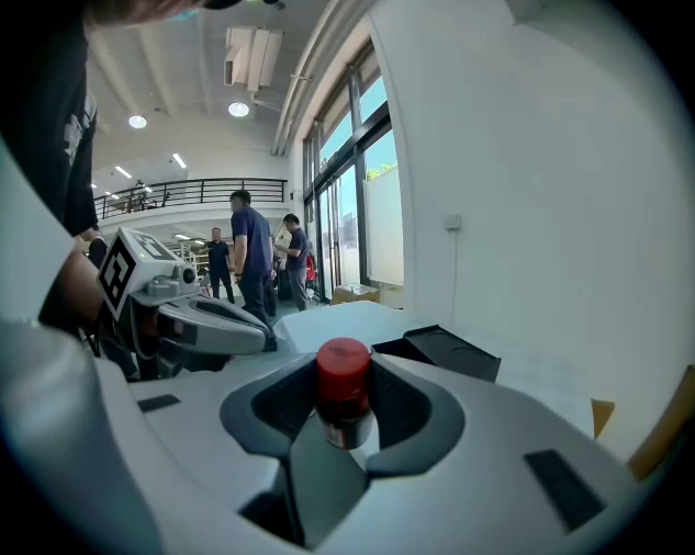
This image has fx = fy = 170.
how far is the black box seen at [441, 350] from the small bottle seen at [346, 394] in real life
Roughly is fine. Say it as you would aloud.
forty-one centimetres
How far does the camera sit from the small bottle seen at [346, 394]? Roughly is fine. Say it as you would aloud.
nine centimetres
How far into the scene is the black box seen at [441, 350], counting from the camera? Roughly is fine. Say it as you would aloud.
thirty-eight centimetres
Tell me how far it is between the spot at pixel [256, 173] and the spot at pixel [338, 207]. Roughly is fine. Say it as you would aloud.
three hundred eighty-three centimetres
How far does the camera sit from the spot at pixel [343, 172]? Roughly is fine. Say it as you would aloud.
two hundred fifty-five centimetres
Given the spot at pixel [482, 150] and the spot at pixel [199, 320], return the one farther from the camera.
the spot at pixel [482, 150]
Which is further into the scene, the spot at pixel [338, 207] or the spot at pixel [256, 173]?
the spot at pixel [256, 173]
